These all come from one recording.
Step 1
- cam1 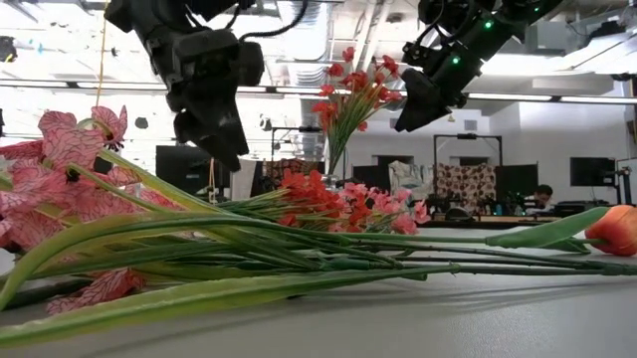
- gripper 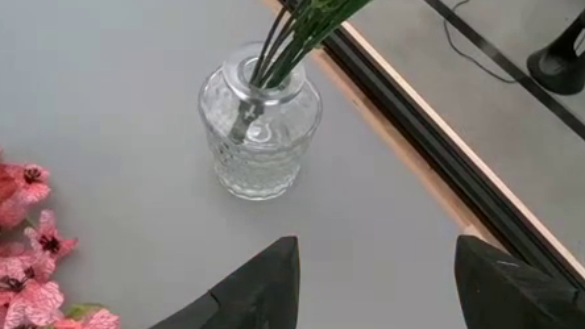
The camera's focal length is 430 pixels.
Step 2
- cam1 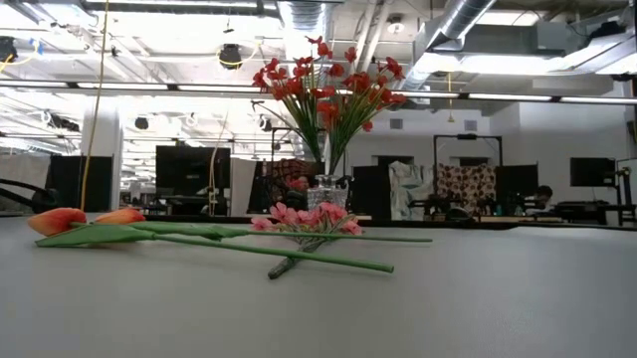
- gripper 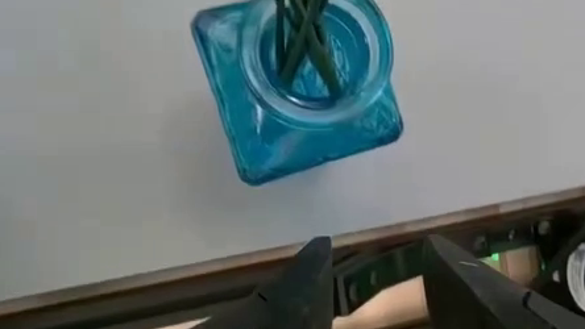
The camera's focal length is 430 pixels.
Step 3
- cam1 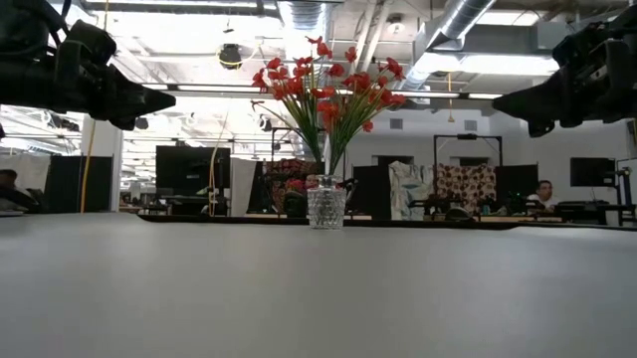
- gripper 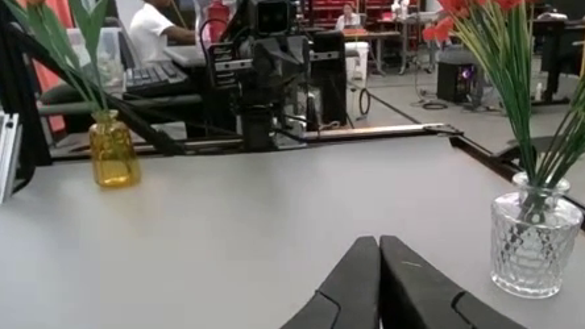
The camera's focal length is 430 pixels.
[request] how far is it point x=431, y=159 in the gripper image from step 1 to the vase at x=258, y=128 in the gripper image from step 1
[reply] 16.9 cm.
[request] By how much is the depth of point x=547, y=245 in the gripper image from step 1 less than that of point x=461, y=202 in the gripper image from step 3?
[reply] 24.7 cm.
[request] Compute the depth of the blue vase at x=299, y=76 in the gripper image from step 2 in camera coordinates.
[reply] 14.8 cm.
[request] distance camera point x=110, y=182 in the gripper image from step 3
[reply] 68.6 cm.
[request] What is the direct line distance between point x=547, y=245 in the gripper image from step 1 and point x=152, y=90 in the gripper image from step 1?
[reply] 33.3 cm.
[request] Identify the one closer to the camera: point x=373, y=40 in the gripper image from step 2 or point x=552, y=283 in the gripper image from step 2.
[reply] Point x=373, y=40 in the gripper image from step 2.
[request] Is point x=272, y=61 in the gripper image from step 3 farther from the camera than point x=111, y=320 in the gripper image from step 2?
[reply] Yes.
